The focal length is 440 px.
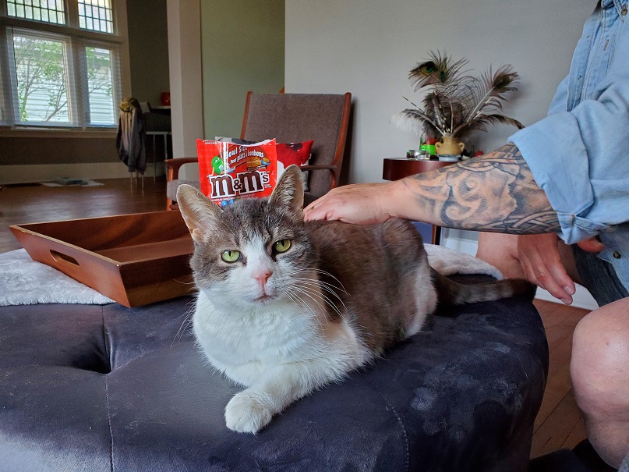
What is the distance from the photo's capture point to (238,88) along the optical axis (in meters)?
4.39

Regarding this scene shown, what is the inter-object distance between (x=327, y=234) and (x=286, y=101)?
230cm

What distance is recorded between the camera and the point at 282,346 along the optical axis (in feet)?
2.30

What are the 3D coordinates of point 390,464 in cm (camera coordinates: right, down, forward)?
(10, 30, 58)

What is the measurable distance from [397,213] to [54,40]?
265 inches

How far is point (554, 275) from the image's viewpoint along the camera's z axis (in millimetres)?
1079

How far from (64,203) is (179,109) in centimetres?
144

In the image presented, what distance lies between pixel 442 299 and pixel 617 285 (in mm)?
362

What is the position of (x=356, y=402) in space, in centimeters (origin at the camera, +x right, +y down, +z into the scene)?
(6, 25, 66)

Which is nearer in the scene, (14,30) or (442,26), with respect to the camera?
(442,26)

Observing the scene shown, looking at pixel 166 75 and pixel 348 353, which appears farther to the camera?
pixel 166 75

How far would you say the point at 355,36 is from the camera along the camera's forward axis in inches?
114

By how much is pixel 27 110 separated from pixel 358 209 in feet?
21.5

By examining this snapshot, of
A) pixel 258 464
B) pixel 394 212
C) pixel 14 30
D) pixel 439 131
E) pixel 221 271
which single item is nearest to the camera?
pixel 258 464

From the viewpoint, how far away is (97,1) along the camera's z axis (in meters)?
6.11

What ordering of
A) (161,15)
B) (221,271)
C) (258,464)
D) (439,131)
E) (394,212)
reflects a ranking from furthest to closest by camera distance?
(161,15) → (439,131) → (394,212) → (221,271) → (258,464)

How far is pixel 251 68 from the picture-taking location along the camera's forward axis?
442cm

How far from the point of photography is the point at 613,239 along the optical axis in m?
0.82

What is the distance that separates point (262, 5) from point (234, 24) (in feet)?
1.10

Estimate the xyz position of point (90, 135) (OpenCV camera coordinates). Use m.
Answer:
(-3.25, -1.46, 6.38)

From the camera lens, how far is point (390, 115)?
2.83 metres

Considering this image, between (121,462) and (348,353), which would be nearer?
(121,462)

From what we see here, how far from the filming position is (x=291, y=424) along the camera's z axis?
612 mm
